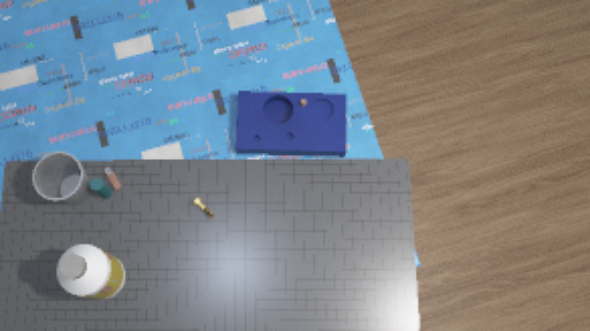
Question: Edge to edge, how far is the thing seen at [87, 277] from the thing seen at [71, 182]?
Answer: 7 cm

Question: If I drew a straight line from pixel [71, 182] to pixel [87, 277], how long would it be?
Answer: 21 cm

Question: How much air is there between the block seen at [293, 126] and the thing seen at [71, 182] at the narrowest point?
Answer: 22 cm

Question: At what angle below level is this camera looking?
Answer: 74 deg

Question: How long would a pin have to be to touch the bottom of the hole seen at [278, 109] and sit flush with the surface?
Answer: 2 cm

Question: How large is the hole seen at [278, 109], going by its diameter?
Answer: 5 cm

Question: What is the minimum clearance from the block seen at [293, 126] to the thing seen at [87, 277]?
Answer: 23 cm

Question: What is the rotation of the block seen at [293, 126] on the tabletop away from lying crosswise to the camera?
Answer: 1 deg

